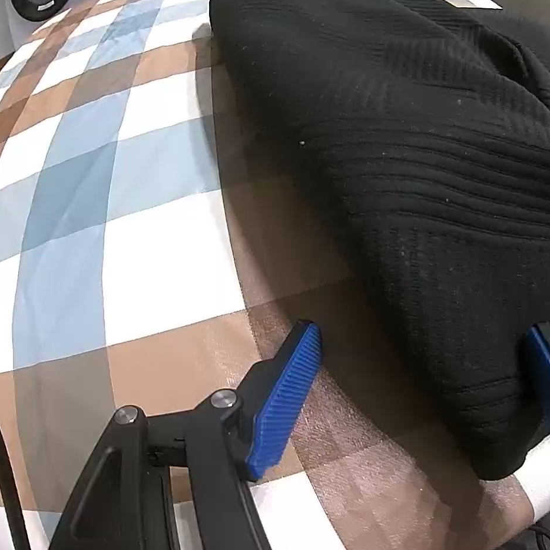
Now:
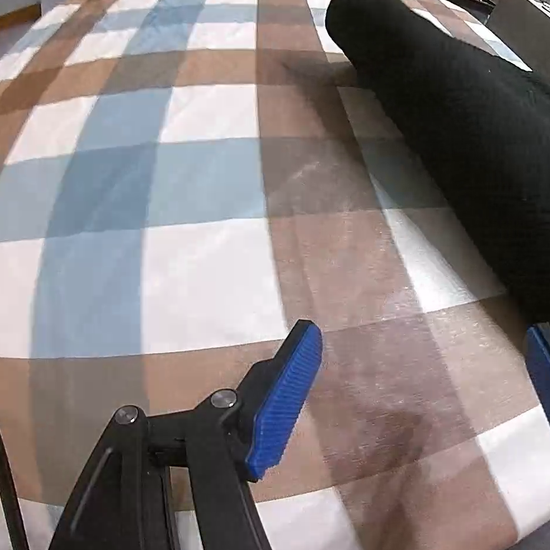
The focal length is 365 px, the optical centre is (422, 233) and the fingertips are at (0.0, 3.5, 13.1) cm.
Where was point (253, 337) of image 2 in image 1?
[209, 312]
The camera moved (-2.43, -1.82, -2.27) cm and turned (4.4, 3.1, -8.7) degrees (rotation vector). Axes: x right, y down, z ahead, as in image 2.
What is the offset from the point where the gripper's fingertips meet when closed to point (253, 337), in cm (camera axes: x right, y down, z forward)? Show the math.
Match in image 1: (209, 312)
Lens distortion: too large to triangulate
Depth by eye: about 14.8 cm
Right of the camera: about -7.7 cm
Down from the camera: about 4.7 cm
From the fingertips = (right, down, depth) - fingertips = (-7.7, 4.7, 14.8) - (0.0, 3.5, 13.1) = (-7.7, 1.2, 1.7) cm
Is that point where the fingertips would close? no
